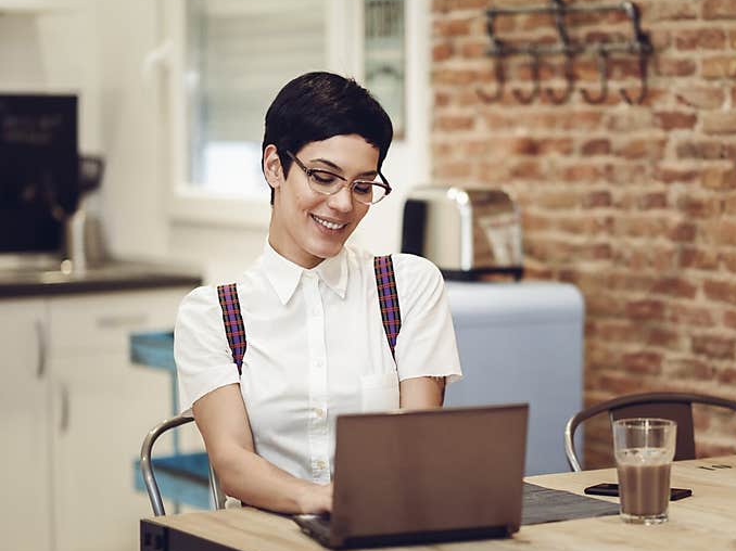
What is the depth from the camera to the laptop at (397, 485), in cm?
215.4
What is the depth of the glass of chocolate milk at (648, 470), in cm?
234.6
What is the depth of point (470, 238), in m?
4.117
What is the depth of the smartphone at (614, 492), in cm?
260.2
